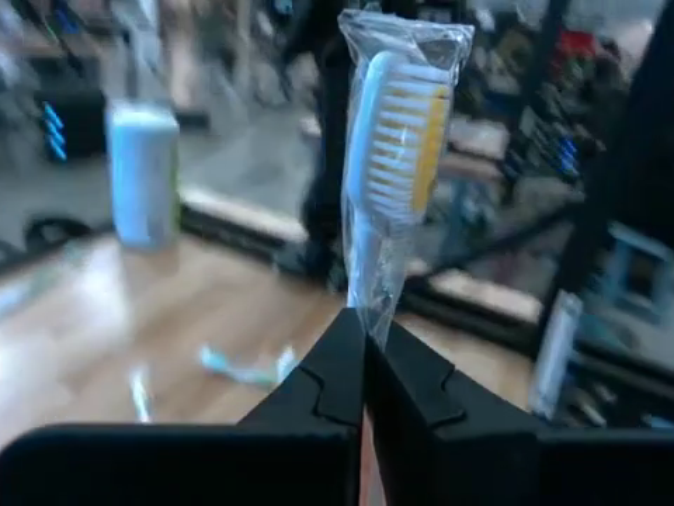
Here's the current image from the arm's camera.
Check whether the yellow-bristled toothbrush at pixel (398, 134) lies at a greater depth than pixel (645, 104). Return a boolean.
Answer:
False
Of pixel (62, 409) and the wrapped toothbrush at pixel (371, 312), which is a longer way from the camera?
Answer:
Pixel (62, 409).
Of pixel (76, 271) and pixel (34, 118), which has the smaller depth?
Answer:
Pixel (76, 271).
Determine the additional camera distance of pixel (211, 183) over pixel (193, 315). Round it.
Answer:
290cm.
How far off is pixel (90, 97) from whoever took this picture? Round it.
Answer:
349cm.
How distant is the wrapped toothbrush at pixel (371, 312) from the yellow-bristled toothbrush at pixel (398, 134)? Round it.
Answer:
4cm.
What distance separates pixel (62, 409) from pixel (211, 183)? Round it.
Answer:
323cm.
